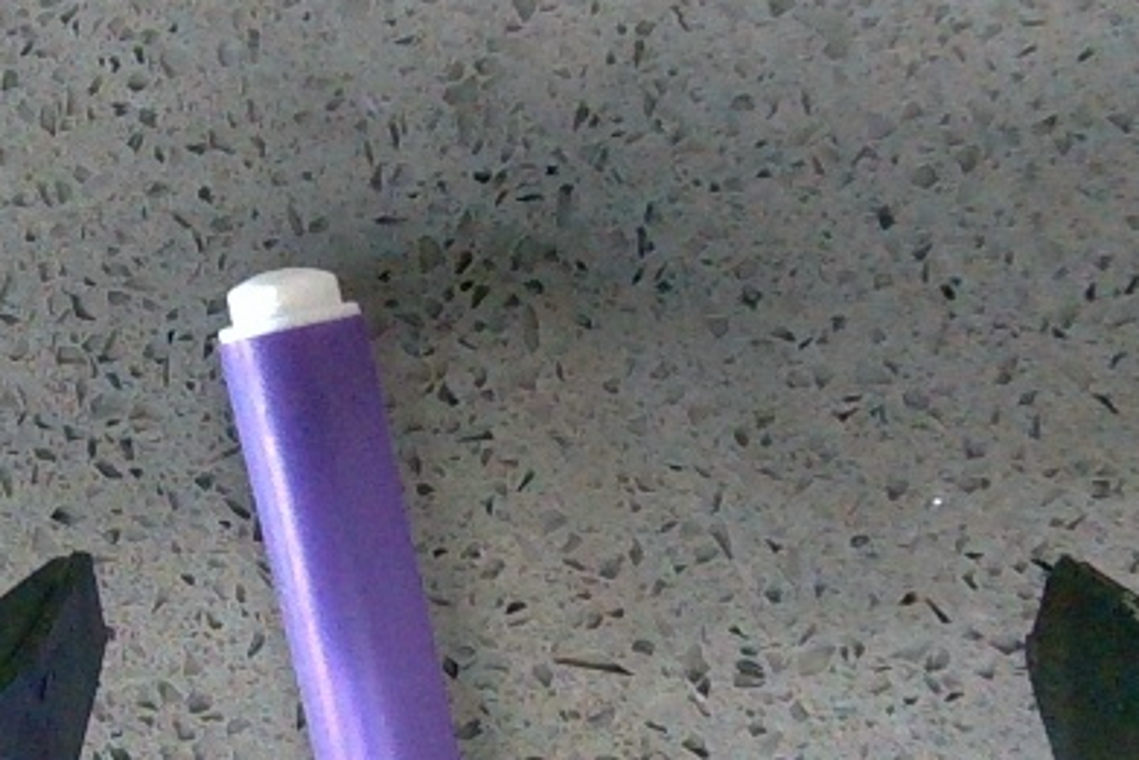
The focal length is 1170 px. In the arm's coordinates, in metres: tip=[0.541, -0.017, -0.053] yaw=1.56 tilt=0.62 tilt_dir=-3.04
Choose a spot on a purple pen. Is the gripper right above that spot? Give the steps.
Purple pen: at (295, 345)
Spot straight below the gripper: (543, 574)
Error right in the image ≈ -0.026 m
Error up in the image ≈ 0.024 m
Image right, in the arm's axes = (cos(yaw), sin(yaw)) = (cos(1.56), sin(1.56)) = (0.011, 1.000)
Image up, in the arm's axes = (-sin(yaw), cos(yaw)) = (-1.000, 0.011)
Move = error right × image right + error up × image up = -0.026 × (0.011, 1.000) + 0.024 × (-1.000, 0.011) = (-0.024, -0.026) m
Goal = tip + move = (0.541, -0.017) + (-0.024, -0.026) = (0.517, -0.043) m
Length of the move = √((-0.024)² + (-0.026)²) = 0.035 m
Lined up (within 0.02 m)? 0.035 ≥ 0.02, so no
